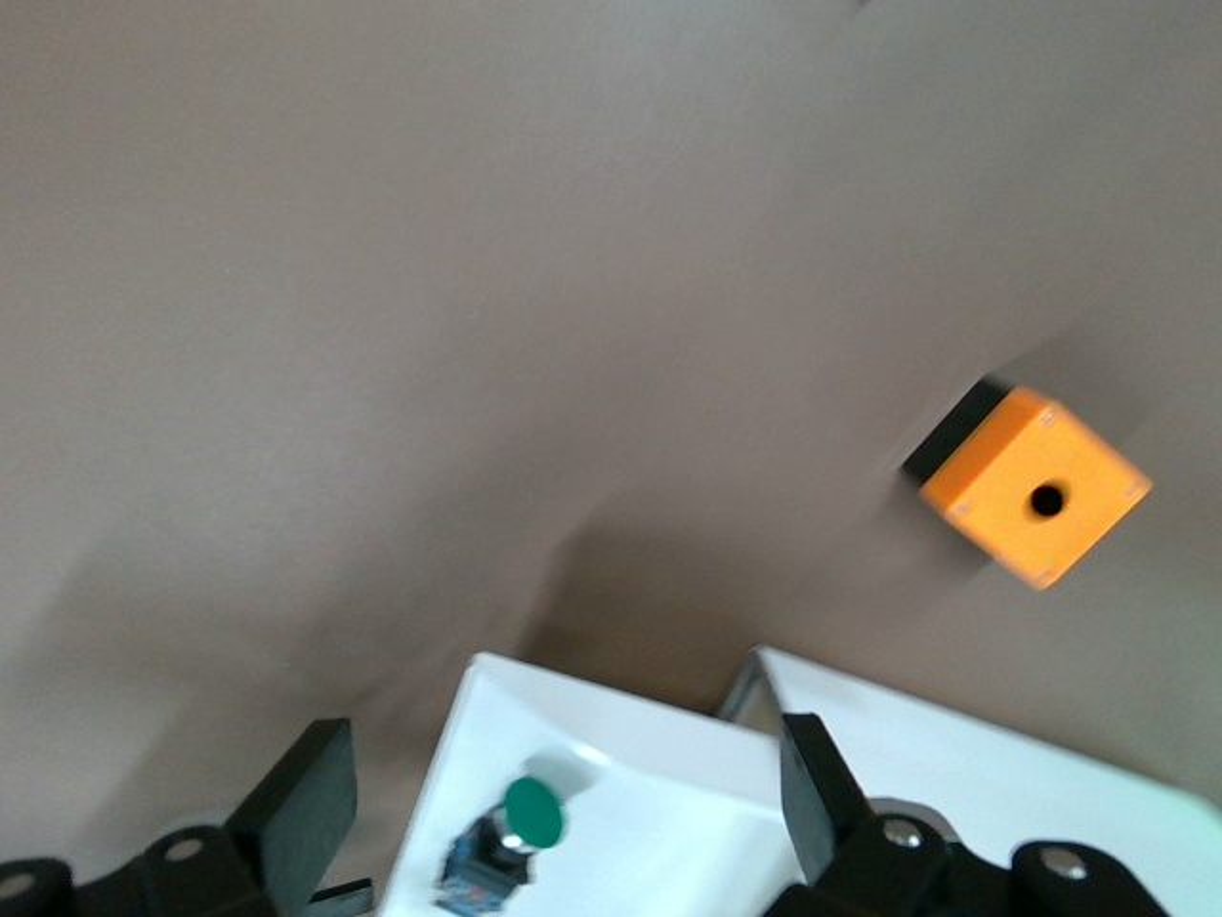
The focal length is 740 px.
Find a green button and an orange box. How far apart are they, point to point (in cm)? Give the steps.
Green button: at (531, 807), depth: about 38.2 cm
Orange box: at (1012, 469), depth: about 36.4 cm
Difference in the image plane: about 29.8 cm
Depth difference = 38.2 - 36.4 = 1.8 cm
Straight-line distance = sqrt(difference in the image plane^2 + depth difference^2) = sqrt(29.8^2 + 1.8^2) = 29.9 cm
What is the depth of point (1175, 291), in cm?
39.9
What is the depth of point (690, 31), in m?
0.349
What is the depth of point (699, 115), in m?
0.362
